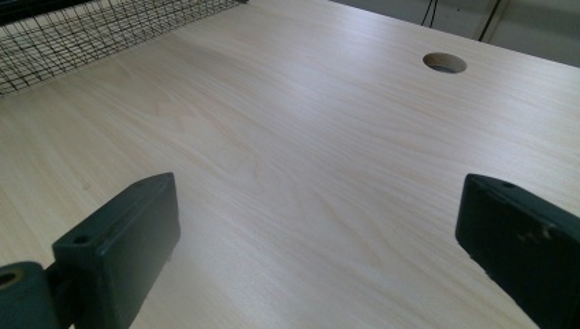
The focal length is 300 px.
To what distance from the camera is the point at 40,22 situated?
442mm

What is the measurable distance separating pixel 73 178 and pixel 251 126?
0.15 metres

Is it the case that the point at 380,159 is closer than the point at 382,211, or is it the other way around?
the point at 382,211

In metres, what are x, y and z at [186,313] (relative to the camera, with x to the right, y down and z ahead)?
(-0.057, 0.082, 0.165)

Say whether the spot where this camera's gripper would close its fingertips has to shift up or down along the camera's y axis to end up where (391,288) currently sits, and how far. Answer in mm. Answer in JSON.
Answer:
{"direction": "down", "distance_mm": 64}

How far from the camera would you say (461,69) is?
0.35 m

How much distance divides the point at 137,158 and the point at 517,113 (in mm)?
352

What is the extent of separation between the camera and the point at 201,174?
0.23 meters

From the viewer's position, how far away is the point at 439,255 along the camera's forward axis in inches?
7.33

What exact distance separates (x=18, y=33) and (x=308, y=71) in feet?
1.35

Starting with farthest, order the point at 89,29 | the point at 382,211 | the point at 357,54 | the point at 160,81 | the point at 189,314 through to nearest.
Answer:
the point at 89,29 > the point at 357,54 > the point at 160,81 > the point at 382,211 > the point at 189,314

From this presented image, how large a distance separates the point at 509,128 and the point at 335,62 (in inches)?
7.43

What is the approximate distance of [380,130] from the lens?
0.875 ft

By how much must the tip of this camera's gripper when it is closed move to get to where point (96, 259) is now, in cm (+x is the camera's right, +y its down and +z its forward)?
(-4.7, 1.0, -5.5)

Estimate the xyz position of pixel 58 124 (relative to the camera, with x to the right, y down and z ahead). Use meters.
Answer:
(-0.218, -0.039, 0.279)

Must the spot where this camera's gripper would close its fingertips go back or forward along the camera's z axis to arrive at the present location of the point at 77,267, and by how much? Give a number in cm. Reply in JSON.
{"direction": "back", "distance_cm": 5.4}

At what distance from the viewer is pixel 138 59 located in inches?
14.22

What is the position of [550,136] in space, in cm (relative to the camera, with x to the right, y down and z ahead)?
(23.2, -2.6, 26.1)

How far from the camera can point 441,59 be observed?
1.208 feet

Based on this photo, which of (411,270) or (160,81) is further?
(160,81)

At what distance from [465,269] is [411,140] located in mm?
116

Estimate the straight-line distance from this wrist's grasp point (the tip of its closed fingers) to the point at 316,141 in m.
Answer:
0.15

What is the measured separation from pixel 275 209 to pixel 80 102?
0.24 meters

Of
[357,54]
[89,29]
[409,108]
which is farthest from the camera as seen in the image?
[89,29]

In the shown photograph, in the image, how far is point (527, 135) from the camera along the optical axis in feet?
0.86

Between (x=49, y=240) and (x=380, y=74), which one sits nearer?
(x=49, y=240)

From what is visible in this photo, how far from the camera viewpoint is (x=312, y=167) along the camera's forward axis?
9.35 inches
